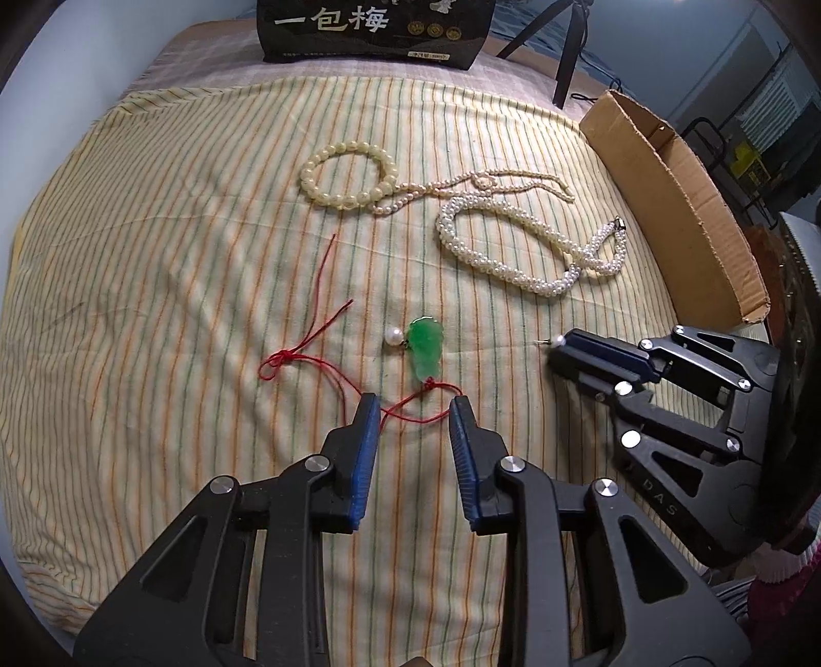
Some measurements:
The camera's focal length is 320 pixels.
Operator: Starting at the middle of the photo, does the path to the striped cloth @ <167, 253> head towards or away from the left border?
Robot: towards
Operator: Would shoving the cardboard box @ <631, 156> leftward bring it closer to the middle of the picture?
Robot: yes
